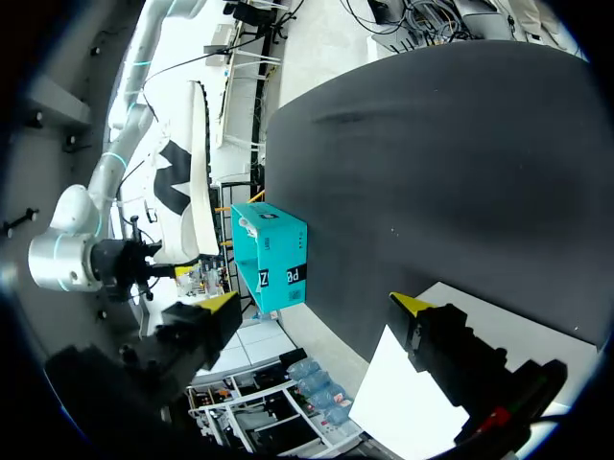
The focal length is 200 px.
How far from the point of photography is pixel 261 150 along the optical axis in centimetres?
307.3

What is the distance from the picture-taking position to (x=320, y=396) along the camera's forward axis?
1.777m

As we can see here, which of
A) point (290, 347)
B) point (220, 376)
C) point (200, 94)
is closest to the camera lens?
point (200, 94)

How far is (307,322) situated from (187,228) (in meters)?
2.470

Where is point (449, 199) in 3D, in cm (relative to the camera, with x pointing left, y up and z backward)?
(-20.5, 3.8, -24.9)

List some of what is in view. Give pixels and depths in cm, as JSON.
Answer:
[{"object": "shoe", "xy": [183, 187], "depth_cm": 22.2}, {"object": "shoebox", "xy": [273, 251], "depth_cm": 55.9}]

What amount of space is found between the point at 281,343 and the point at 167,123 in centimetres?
334.0

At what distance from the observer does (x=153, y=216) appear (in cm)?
192.2

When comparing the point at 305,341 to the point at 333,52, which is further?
the point at 305,341

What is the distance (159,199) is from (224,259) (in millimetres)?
2888

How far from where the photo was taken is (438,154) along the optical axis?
0.821ft

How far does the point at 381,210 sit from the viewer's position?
36.7 centimetres

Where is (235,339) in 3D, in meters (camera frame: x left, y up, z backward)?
(1.258, -1.896, -2.780)

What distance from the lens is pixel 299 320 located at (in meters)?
2.541

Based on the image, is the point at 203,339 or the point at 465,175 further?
the point at 465,175

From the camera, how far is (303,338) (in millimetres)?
2535

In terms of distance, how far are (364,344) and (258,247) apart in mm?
381

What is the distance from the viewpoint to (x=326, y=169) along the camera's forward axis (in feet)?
1.626
